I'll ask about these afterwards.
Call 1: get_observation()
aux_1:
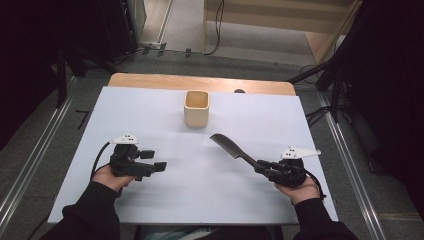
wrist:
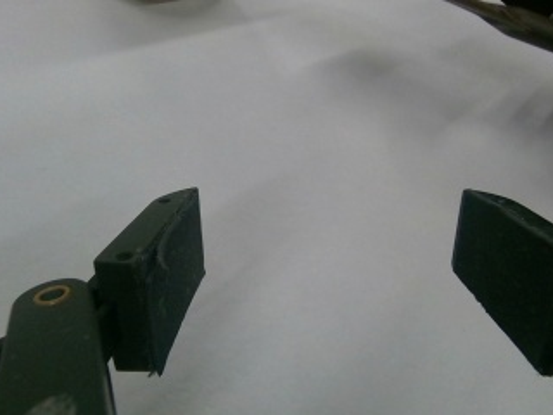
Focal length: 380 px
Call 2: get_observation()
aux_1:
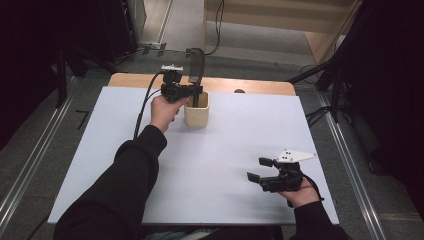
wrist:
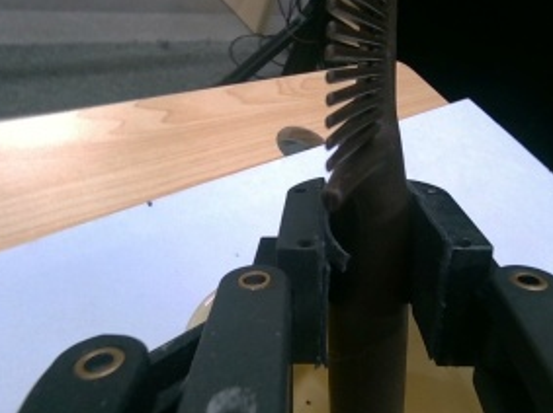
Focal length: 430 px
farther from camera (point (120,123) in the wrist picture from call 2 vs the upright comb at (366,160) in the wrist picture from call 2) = Point (120,123) in the wrist picture from call 2.
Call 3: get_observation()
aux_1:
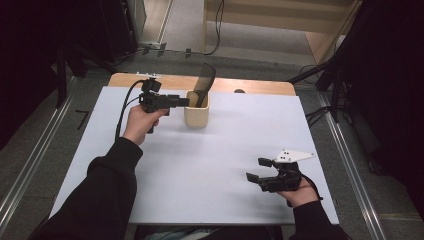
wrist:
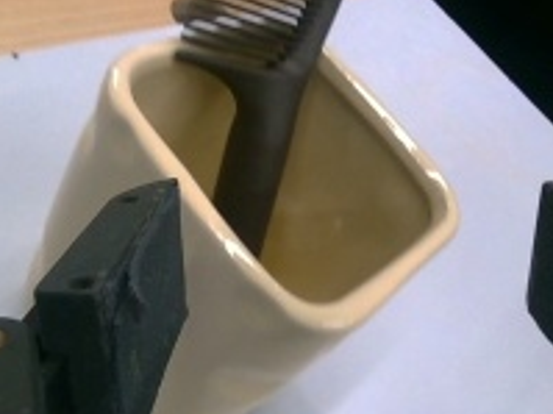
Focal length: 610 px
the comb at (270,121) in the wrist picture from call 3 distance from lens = 175 millimeters.
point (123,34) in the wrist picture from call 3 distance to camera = 319 millimeters.
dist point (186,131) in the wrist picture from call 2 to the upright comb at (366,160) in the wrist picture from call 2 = 253 millimeters.
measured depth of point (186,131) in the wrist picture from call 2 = 323 millimeters.
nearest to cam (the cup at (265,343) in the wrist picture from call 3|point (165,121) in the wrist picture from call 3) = The cup at (265,343) in the wrist picture from call 3.
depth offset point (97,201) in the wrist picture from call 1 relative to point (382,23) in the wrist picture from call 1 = -165 millimeters.
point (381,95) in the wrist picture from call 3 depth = 409 millimeters.
